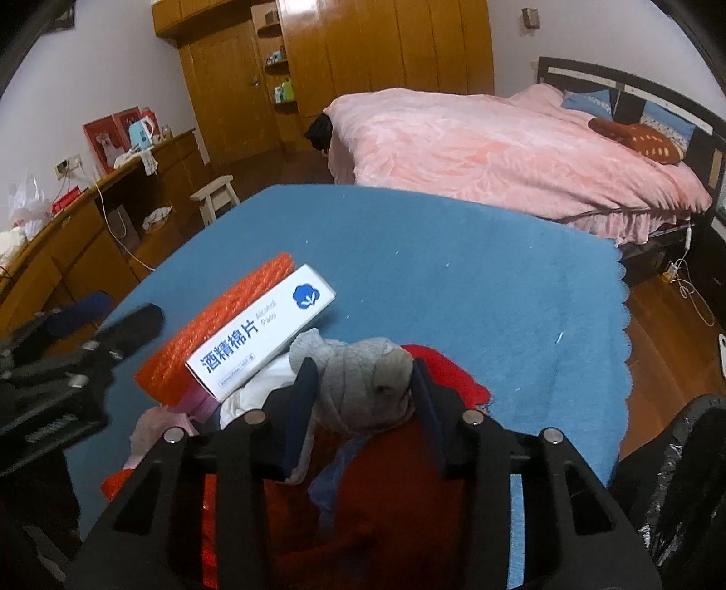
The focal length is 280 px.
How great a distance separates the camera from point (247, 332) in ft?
0.501

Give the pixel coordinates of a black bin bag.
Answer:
[681,476]

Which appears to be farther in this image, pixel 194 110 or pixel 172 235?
pixel 194 110

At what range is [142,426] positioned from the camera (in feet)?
0.404

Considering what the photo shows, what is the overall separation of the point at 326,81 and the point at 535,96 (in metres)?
1.971

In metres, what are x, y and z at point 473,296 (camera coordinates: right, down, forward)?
(0.094, -0.001, 0.227)

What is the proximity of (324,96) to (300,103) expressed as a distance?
26.1cm

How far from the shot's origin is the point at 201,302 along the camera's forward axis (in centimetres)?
27.2

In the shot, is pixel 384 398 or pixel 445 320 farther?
pixel 445 320

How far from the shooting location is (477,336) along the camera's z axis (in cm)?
19.8

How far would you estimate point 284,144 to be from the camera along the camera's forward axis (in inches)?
107.74

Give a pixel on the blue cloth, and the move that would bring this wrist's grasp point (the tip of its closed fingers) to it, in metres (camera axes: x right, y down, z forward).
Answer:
(454, 272), offset (0.083, -0.060, 0.121)

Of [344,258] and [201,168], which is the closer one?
[344,258]

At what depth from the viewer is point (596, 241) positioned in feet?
0.851

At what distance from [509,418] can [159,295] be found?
0.402m

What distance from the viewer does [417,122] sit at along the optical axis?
1.792 feet

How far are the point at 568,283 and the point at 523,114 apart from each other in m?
1.272

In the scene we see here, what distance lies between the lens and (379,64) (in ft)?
6.926

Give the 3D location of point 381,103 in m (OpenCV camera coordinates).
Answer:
(0.079, -0.869, 1.025)
